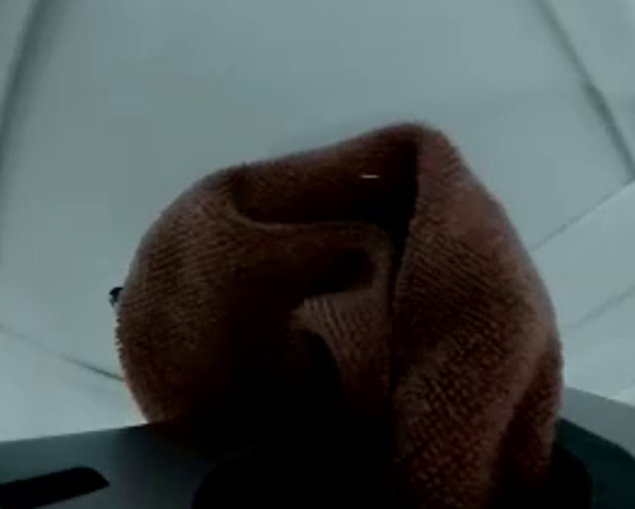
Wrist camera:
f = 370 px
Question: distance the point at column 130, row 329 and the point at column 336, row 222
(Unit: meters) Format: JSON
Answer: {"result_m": 0.053}

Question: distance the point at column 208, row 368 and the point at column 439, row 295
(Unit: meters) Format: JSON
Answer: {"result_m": 0.052}

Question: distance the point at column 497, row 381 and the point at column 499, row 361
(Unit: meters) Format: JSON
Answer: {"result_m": 0.004}

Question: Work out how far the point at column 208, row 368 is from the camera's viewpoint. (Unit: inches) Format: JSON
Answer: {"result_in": 3.2}

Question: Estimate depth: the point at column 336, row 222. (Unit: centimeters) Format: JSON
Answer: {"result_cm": 7.8}

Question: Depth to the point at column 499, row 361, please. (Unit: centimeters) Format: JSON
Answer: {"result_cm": 6.0}

